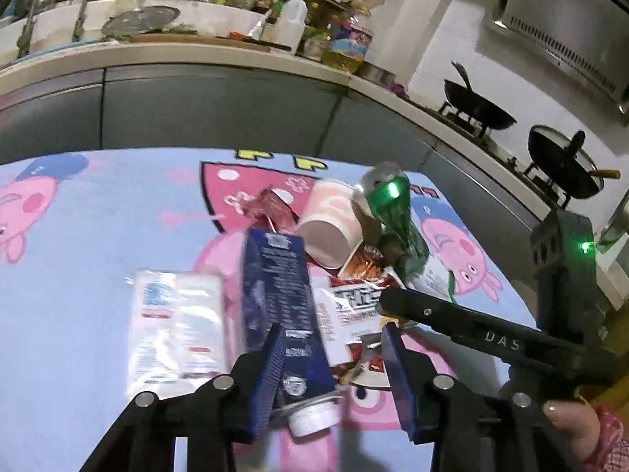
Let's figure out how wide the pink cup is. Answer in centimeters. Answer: 5.6
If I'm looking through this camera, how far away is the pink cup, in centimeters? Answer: 23.4
